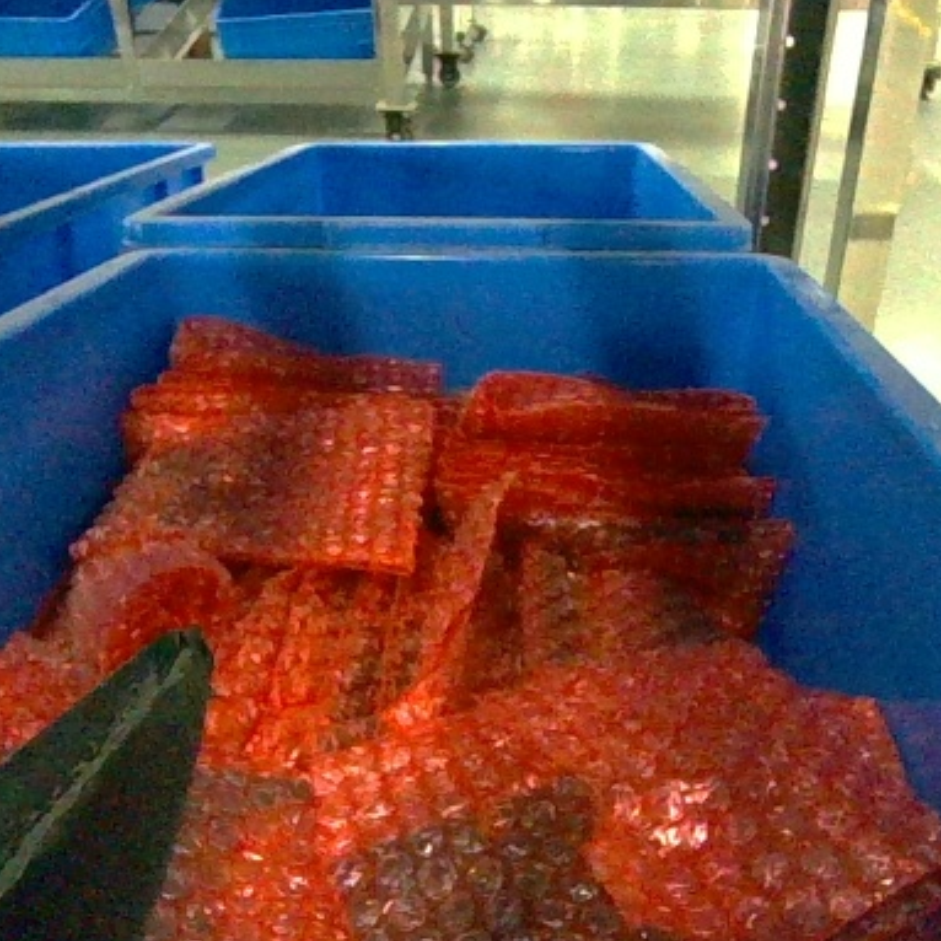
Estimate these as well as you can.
The left-right offset of the red bubble wrap @ column 305, row 485 with respect to the end effector is ten centimetres left.
Along where the gripper points, the separation between its tips and the red bubble wrap @ column 305, row 485 is twenty-seven centimetres.
